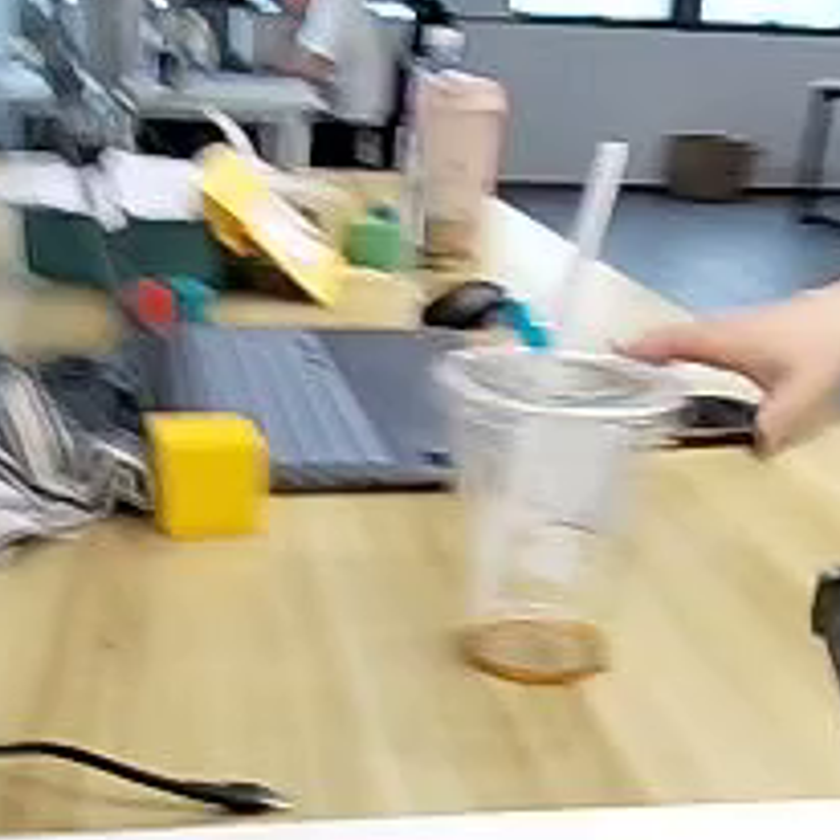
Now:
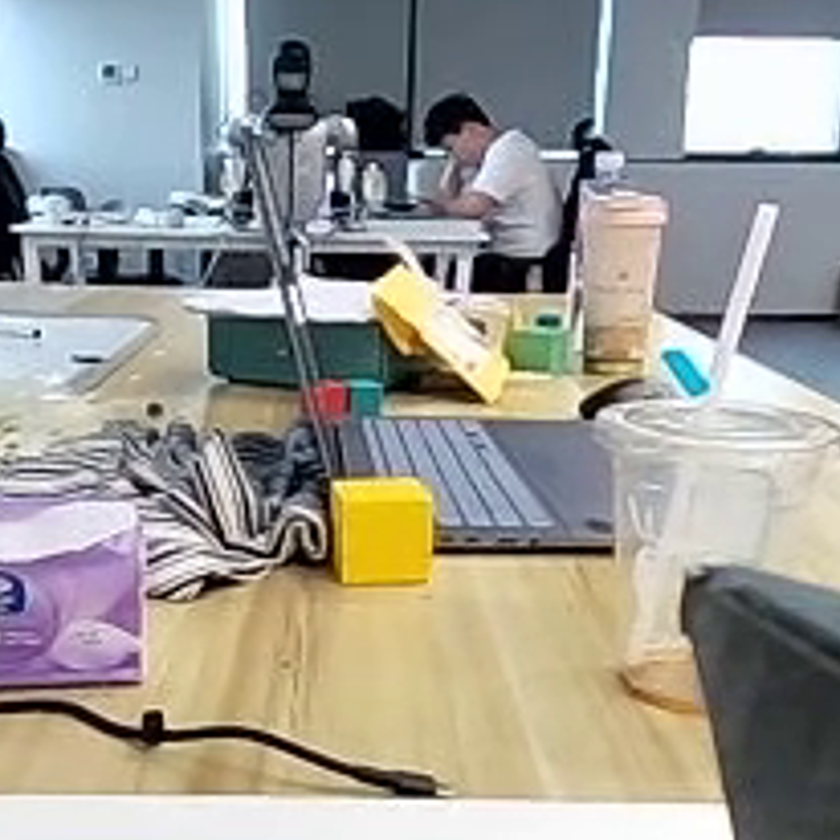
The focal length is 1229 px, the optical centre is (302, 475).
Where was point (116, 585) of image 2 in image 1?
out of view
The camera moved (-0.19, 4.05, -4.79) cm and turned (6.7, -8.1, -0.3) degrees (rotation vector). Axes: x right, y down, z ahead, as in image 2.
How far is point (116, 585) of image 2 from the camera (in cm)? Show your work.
Same point in image 1: out of view, so can't triangulate
Depth by eye ≈ 48.9 cm
